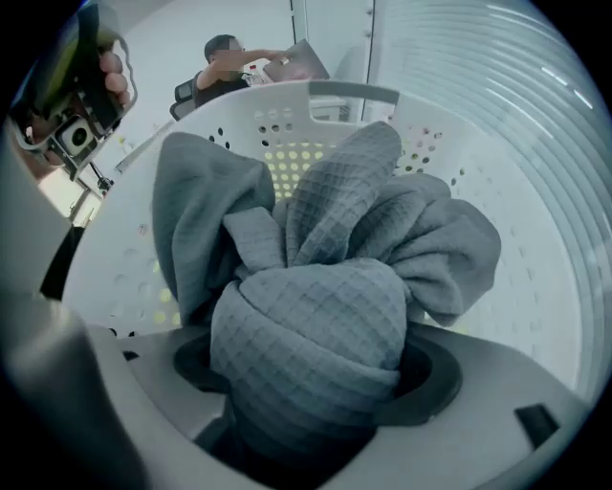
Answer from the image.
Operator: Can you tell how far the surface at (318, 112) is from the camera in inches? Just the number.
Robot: 23.1
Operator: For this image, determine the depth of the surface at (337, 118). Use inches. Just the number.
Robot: 24.4
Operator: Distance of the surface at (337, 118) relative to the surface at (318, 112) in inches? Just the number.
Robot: 4.2
